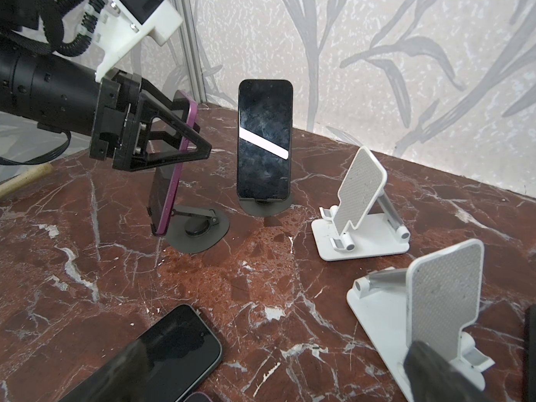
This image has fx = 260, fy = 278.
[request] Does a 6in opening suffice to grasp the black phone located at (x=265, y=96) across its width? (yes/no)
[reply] yes
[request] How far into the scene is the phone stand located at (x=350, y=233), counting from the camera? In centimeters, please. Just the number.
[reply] 30.4
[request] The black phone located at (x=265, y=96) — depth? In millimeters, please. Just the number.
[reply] 340
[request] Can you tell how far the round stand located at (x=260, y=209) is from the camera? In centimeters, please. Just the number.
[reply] 38.9
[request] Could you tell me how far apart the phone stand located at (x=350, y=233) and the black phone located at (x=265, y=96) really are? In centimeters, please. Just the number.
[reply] 19.4
